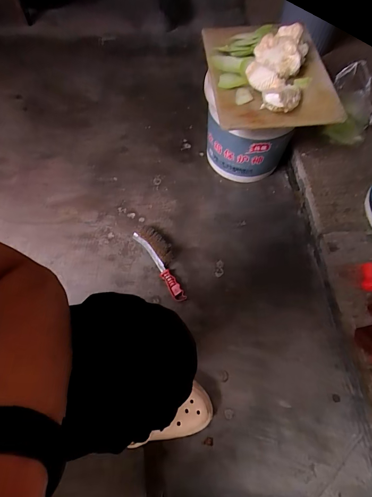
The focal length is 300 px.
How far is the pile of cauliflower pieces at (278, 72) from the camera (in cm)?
64.9
